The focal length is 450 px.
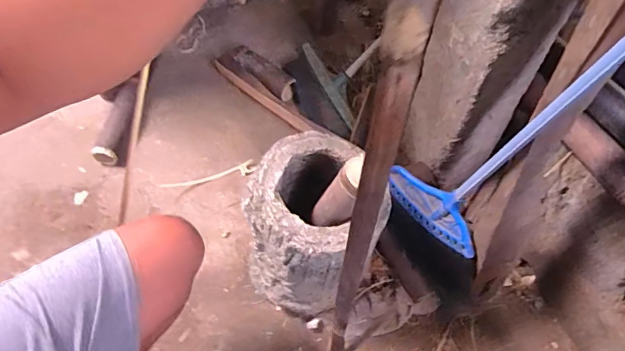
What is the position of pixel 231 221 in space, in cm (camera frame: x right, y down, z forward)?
(-19.7, 11.2, 108.6)

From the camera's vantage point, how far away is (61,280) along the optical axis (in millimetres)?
555

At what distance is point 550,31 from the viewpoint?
0.764 meters

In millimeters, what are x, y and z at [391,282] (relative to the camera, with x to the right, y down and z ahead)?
(174, 235, 979)

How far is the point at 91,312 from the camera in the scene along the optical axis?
0.557 metres

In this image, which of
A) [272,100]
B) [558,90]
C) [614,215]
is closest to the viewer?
[558,90]

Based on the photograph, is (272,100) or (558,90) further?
(272,100)

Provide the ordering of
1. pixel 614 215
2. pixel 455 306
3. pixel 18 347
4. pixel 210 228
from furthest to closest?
pixel 210 228 > pixel 455 306 > pixel 614 215 > pixel 18 347

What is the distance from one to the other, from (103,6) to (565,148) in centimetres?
87.0

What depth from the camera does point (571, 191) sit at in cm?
87.7

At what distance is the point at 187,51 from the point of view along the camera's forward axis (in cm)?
142.2

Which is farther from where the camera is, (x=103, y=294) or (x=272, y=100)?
(x=272, y=100)

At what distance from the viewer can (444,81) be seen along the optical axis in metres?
0.890

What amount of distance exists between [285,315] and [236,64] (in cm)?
72.7

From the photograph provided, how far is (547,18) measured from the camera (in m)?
0.705

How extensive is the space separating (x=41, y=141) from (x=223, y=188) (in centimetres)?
51.9

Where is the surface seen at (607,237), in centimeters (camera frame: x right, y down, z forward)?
(54.0, 11.4, 81.7)

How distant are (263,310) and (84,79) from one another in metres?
0.760

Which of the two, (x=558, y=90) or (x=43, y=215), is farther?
(x=43, y=215)

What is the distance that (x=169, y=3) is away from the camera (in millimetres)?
255

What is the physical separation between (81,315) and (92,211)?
61.2 centimetres

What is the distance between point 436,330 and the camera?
0.954m

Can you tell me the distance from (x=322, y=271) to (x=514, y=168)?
1.152ft
